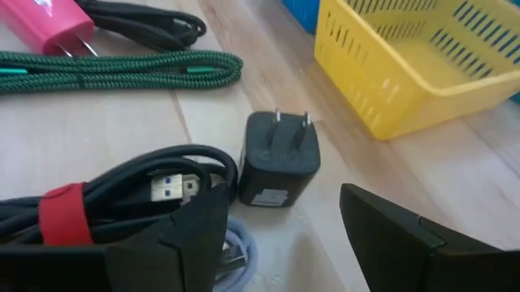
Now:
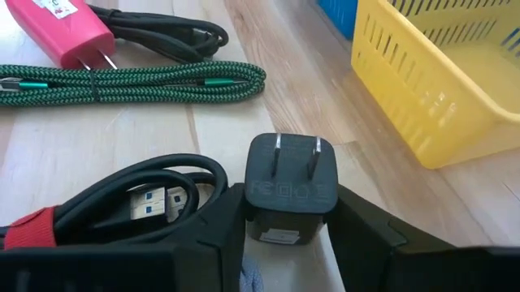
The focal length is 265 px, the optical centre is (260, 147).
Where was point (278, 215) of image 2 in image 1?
[271, 172]
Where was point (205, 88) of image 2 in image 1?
[189, 75]
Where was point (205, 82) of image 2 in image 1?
[188, 69]
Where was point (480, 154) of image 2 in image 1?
[417, 127]
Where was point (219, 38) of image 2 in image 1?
[198, 29]
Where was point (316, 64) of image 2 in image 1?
[284, 55]
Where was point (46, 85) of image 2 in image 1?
[26, 71]
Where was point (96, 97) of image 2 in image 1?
[81, 83]
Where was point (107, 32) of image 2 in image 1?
[88, 19]
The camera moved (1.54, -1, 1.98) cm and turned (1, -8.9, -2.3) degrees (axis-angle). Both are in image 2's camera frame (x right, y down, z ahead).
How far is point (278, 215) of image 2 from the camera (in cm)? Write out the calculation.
Match in image 1: (271, 172)
Lens distortion: small
Corrected for the turn = (271, 172) rotated by (-1, 8.9, 2.3) degrees = (312, 178)
Disparity in y = 178 − 215 = -37 px
Pixels from centre = 178 − 147 = 31 px
Depth = (focal length × move down − pixels from centre × move ahead) / disparity = (265 × (-1) − 31 × 1.98) / (-37) = (-265 − 61.38) / (-37) = -326.38 / (-37) = 8.8 cm
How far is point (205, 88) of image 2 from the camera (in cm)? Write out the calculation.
Match in image 1: (189, 75)
Lens distortion: small
Corrected for the turn = (189, 75) rotated by (-1, 8.9, 2.3) degrees = (235, 80)
Disparity in x = 235 − 205 = 30 px
Pixels from centre = 235 − 260 = -25 px
Depth = (focal length × move right − pixels from centre × move ahead) / disparity = (265 × 1.54 − (-25) × 1.98) / 30 = (408.1 − (-49.5)) / 30 = 457.6 / 30 = 15.3 cm
